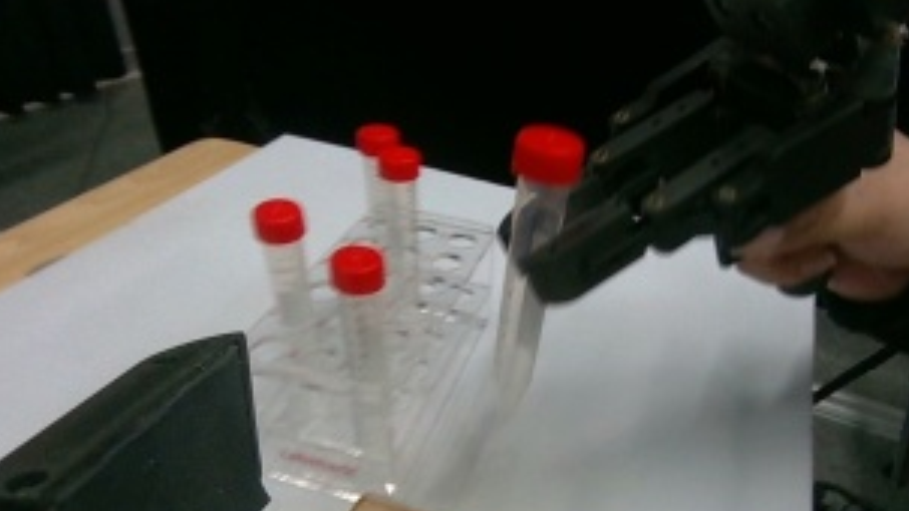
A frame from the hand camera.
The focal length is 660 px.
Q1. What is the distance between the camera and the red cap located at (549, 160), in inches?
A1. ~7.7 inches

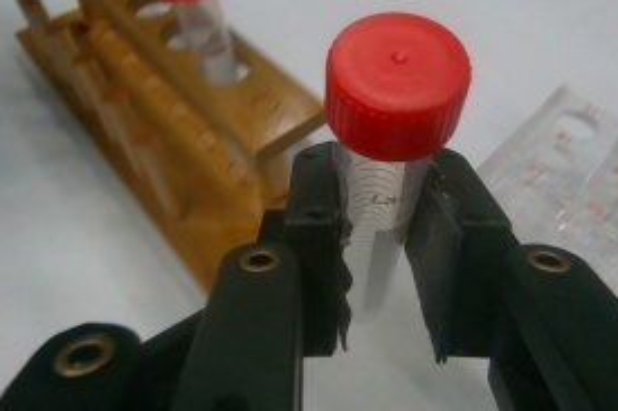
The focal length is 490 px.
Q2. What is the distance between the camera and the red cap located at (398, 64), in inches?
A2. ~2.2 inches

